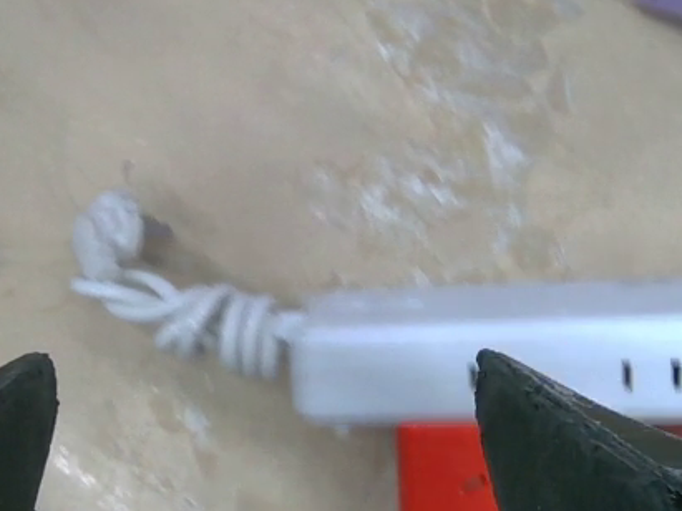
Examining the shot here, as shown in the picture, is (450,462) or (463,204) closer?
(450,462)

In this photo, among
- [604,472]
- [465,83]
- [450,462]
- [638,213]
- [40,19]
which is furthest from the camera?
[40,19]

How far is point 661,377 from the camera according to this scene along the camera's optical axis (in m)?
0.208

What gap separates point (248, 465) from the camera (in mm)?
291

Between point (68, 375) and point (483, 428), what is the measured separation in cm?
22.0

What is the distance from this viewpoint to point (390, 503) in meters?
0.282

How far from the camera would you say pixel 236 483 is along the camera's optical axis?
289mm

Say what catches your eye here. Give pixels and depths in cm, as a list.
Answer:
- white strip (634,339): 20.8 cm

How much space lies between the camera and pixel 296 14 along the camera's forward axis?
1.098 feet

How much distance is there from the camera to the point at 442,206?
12.07 inches

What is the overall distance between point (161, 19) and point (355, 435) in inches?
8.47

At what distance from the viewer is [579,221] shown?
299 mm

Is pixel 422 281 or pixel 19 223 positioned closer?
pixel 422 281

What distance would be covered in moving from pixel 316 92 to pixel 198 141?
0.058 metres

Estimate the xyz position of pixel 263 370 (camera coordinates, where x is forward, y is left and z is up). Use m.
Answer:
(0.250, 0.028, -0.040)

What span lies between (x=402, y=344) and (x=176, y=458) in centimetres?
13.1

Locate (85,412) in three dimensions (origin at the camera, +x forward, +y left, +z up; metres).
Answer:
(0.302, 0.111, -0.068)

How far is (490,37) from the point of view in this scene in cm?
32.1
